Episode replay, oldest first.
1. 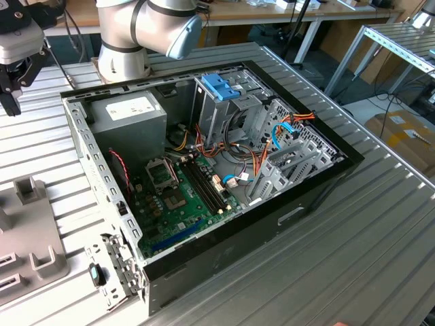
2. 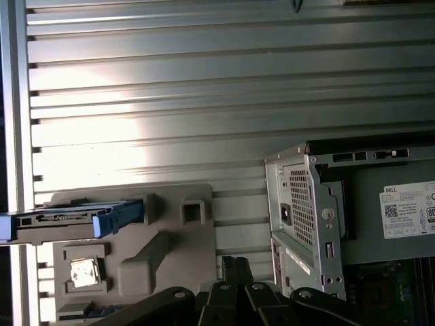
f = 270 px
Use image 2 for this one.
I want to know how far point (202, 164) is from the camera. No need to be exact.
0.38 meters
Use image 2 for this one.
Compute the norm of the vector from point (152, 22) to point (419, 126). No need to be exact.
0.41 meters
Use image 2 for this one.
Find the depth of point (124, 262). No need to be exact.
0.23 meters
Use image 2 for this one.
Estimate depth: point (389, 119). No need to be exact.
0.38 meters
